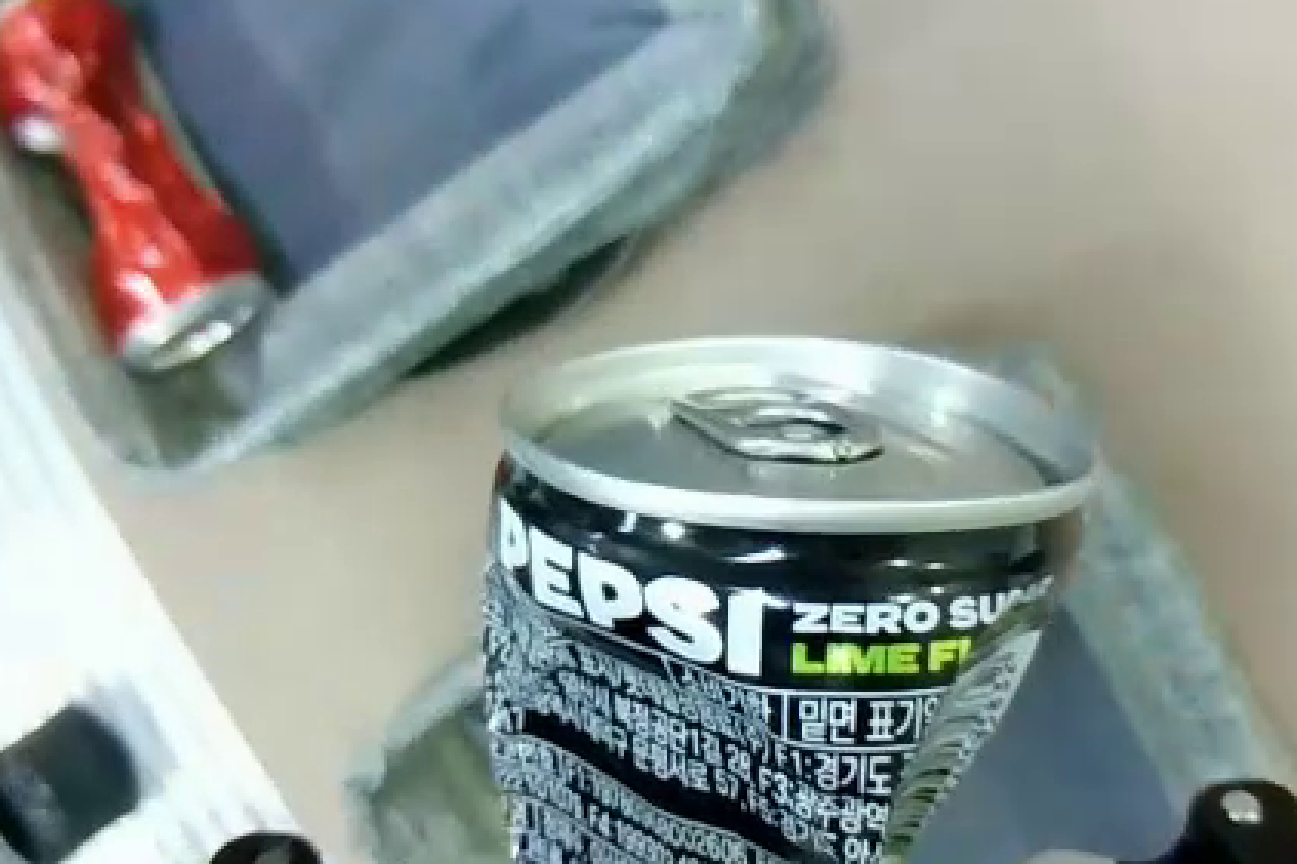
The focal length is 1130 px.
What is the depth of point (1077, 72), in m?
0.279
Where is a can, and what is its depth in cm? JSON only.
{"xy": [782, 554], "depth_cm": 8.2}
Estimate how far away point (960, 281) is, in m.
0.300
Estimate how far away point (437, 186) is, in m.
0.322
